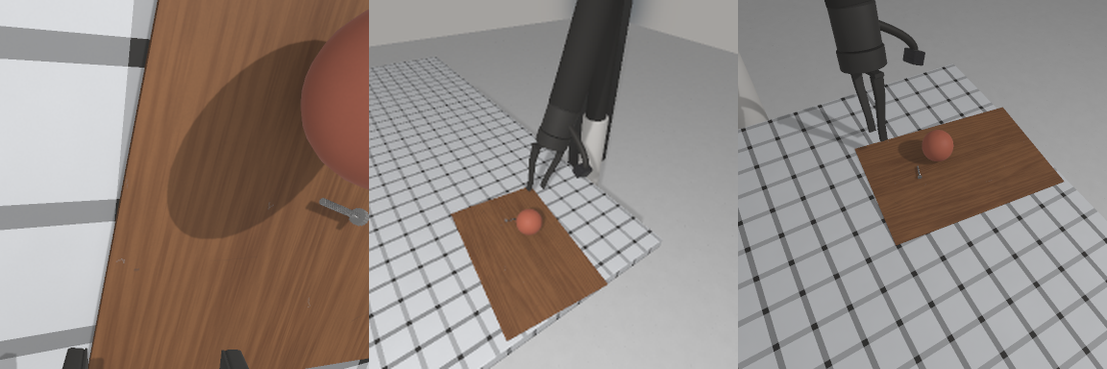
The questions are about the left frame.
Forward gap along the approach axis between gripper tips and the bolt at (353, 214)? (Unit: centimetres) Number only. 5
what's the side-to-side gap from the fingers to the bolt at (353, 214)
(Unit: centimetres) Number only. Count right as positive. 8
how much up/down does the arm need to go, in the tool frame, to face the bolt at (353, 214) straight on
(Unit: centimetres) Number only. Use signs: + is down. -3
